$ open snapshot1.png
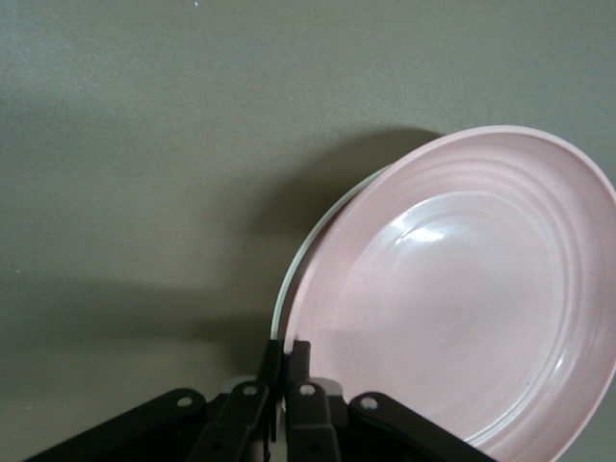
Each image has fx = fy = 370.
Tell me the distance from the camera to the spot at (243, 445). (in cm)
approx. 8.9 cm
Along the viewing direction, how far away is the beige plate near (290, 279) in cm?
approx. 18.3 cm
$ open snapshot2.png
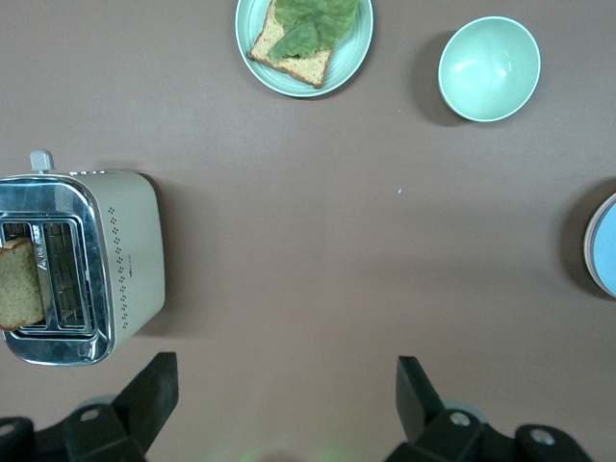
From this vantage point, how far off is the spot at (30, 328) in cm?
approx. 47.9 cm
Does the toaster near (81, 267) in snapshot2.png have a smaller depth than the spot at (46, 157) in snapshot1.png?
no
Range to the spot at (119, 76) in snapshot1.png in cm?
approx. 15.7 cm
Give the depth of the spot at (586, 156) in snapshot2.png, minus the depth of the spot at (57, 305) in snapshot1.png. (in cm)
39.0 cm
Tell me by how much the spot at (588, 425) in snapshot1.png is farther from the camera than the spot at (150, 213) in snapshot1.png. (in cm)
approx. 8.7 cm
